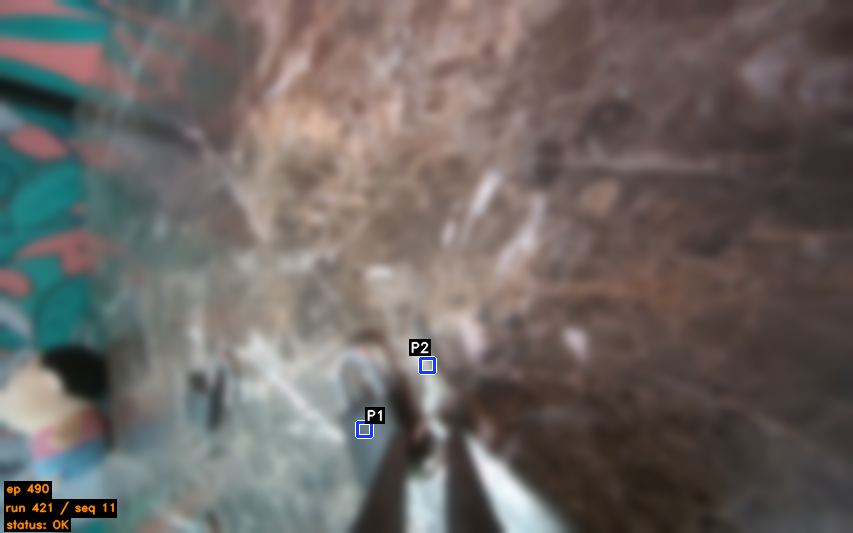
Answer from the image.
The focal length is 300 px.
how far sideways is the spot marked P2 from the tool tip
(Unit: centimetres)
Right 0.3 cm

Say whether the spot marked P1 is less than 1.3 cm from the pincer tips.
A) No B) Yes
A

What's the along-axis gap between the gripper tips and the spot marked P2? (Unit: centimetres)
2.2 cm

